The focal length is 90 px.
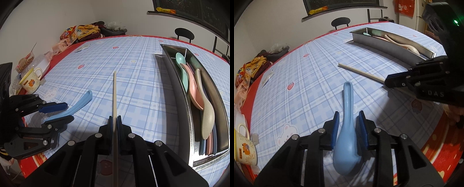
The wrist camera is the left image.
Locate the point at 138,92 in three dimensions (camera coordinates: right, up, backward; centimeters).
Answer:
(4.3, 0.5, -15.9)

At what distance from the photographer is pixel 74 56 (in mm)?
381

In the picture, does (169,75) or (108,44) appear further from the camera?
(108,44)

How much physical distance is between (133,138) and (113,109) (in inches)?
2.94

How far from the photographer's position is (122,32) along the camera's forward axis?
33.00 inches

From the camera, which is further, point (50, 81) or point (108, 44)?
point (108, 44)

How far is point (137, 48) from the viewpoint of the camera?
0.932 ft

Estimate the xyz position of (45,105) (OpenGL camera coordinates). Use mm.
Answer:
(-128, -18, -127)

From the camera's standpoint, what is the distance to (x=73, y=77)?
9.59 inches

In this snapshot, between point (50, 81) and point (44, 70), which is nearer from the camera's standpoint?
point (50, 81)

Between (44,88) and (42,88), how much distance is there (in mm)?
18

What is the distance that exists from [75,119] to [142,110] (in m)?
0.121

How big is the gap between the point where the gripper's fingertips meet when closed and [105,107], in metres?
0.034

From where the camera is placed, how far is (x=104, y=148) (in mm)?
68

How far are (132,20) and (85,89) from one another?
3.918 feet

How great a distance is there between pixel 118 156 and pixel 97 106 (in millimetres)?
94

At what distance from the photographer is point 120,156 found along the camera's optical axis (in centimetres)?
9.7

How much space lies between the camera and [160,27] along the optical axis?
758 millimetres

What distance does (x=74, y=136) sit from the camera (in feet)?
0.416

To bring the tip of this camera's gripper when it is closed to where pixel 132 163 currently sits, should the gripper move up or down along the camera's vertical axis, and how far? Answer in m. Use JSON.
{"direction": "down", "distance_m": 0.051}

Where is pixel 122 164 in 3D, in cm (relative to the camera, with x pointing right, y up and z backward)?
(1.1, -9.0, -8.9)

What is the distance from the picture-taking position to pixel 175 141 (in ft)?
0.296

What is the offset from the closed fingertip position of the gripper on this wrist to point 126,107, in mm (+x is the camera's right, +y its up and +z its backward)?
(19, 17, -15)

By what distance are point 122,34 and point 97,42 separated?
2.125ft

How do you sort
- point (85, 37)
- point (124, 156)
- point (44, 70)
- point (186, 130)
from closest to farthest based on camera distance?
point (186, 130) < point (124, 156) < point (44, 70) < point (85, 37)

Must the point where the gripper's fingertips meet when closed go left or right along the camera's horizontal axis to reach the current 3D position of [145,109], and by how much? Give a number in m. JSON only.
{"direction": "right", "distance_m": 0.048}

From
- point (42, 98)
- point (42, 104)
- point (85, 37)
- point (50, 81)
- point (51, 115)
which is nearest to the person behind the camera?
point (42, 104)
